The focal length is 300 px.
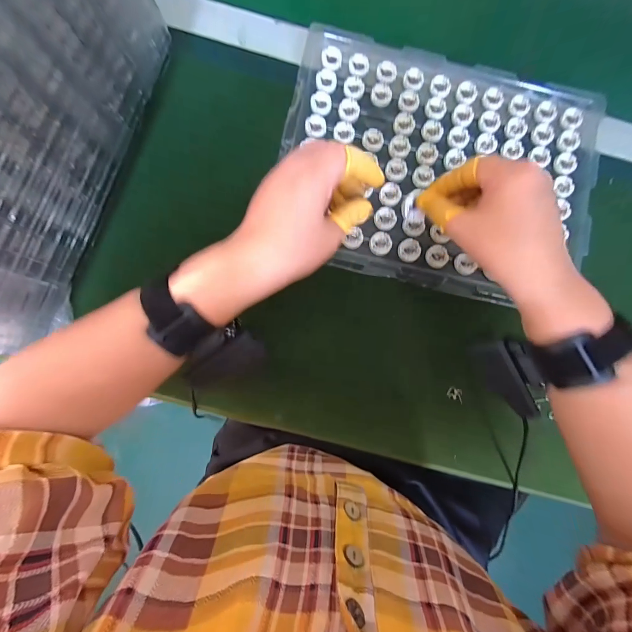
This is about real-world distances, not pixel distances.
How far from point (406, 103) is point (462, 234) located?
21.2 centimetres

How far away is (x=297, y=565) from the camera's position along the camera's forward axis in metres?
0.184

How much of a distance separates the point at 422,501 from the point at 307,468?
0.633 ft

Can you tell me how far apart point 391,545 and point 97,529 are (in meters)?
0.180

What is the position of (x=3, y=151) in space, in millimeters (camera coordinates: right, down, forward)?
(-215, -113, 210)

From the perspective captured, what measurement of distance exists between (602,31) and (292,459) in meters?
0.781

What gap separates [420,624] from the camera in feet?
0.556

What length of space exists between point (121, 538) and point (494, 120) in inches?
20.61

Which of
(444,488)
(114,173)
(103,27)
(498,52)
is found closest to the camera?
(103,27)

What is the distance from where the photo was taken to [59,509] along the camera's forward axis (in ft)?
0.511

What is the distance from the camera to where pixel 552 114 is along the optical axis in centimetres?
35.0

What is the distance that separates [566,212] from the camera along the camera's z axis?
33.9 centimetres

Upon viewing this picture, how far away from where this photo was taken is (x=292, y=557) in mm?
188

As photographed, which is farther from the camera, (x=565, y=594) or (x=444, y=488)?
(x=444, y=488)

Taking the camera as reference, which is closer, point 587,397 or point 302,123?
point 587,397

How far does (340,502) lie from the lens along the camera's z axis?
0.230 meters

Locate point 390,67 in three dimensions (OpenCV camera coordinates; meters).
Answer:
(0.084, -0.282, 0.345)

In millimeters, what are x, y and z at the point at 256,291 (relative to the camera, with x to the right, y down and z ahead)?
(-40, -17, 205)

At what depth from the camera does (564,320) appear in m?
0.195

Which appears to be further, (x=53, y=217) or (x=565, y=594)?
(x=53, y=217)

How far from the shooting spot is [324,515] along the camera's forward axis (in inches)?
8.75

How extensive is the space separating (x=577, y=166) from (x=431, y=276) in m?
0.221

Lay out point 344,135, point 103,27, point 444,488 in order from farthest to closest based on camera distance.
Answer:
1. point 444,488
2. point 344,135
3. point 103,27
